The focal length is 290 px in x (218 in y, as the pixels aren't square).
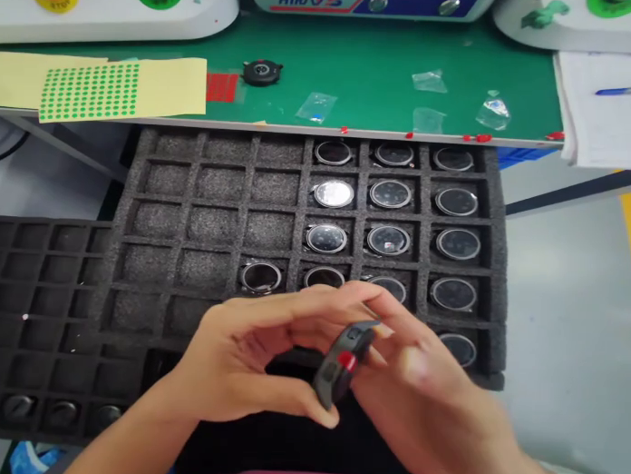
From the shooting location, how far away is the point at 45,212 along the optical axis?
23.60 inches

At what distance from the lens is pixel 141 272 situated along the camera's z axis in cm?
31.8

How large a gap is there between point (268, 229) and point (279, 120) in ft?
0.554

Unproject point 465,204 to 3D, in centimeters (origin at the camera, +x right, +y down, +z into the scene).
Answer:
(16.1, -4.9, 35.4)

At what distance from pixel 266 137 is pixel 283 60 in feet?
0.413

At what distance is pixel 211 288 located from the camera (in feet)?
1.083

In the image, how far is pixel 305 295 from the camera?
155 mm

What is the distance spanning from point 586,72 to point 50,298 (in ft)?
2.749

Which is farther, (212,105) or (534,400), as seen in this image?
(534,400)

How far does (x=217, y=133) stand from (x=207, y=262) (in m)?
0.223

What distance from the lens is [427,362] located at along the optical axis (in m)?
0.128

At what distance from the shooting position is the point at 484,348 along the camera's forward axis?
13.89 inches

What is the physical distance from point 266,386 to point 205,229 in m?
0.246

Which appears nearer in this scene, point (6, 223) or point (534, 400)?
point (6, 223)

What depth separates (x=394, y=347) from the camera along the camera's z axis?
18.8 cm

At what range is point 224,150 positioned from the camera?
1.136 feet

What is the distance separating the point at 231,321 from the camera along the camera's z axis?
15.2cm

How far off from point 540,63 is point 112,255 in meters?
0.585

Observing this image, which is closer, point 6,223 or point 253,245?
point 253,245

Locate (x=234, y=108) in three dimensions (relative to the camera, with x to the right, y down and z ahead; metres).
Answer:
(-0.096, -0.204, 0.315)

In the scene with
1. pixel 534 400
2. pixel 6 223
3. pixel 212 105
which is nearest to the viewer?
pixel 212 105

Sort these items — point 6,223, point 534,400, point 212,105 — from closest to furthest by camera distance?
point 212,105 → point 6,223 → point 534,400

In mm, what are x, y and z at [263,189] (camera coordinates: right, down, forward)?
(-66, -79, 347)
